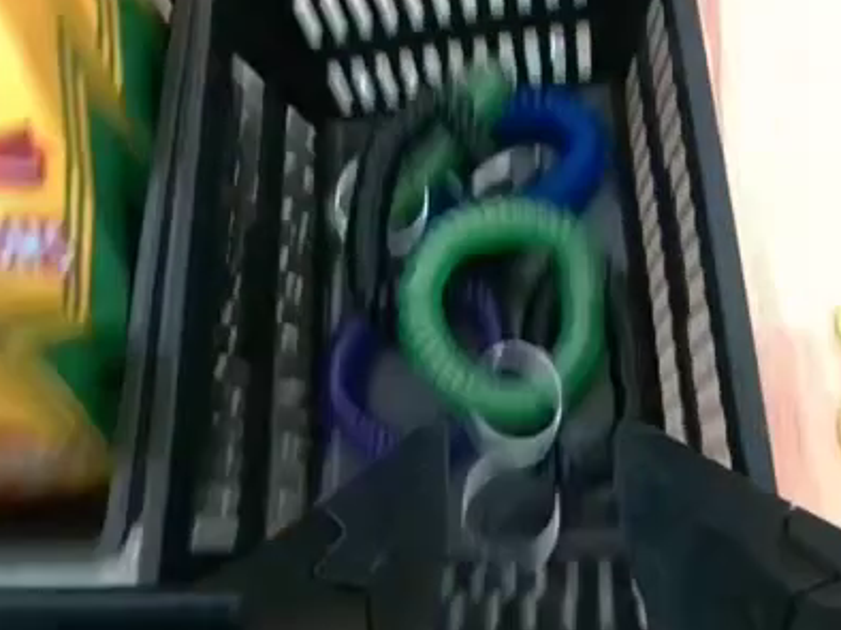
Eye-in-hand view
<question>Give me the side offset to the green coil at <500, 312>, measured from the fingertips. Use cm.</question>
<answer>left: 0.4</answer>
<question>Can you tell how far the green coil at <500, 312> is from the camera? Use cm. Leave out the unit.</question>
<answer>17.0</answer>
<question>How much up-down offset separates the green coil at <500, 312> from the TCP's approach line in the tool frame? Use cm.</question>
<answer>up: 0.3</answer>
